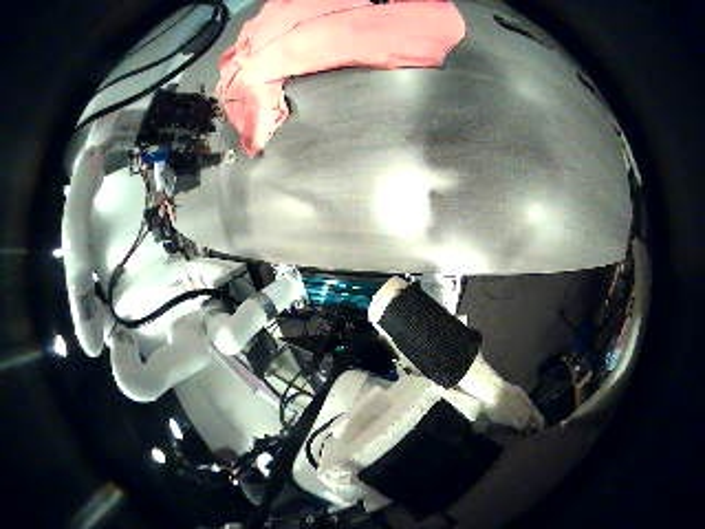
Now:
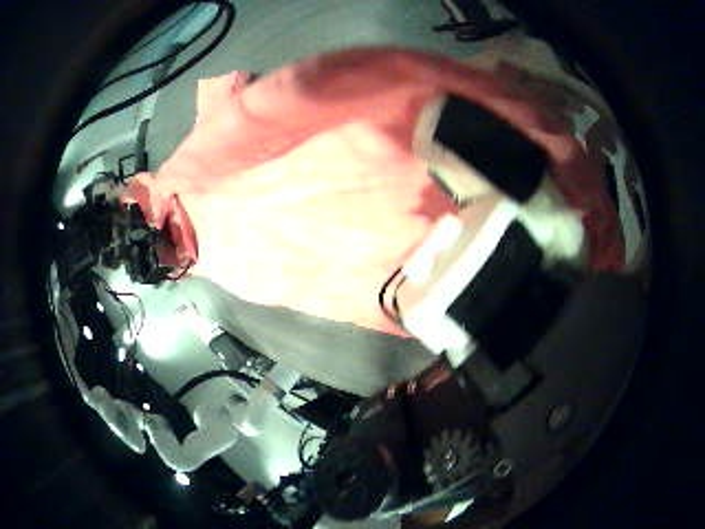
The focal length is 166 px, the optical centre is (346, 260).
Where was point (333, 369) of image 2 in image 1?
[338, 222]
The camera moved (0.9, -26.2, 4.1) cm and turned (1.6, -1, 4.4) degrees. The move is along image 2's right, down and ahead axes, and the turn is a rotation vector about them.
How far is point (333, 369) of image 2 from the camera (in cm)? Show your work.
Match in image 1: (338, 222)
Lens distortion: too large to triangulate
Estimated depth ≈ 27.1 cm
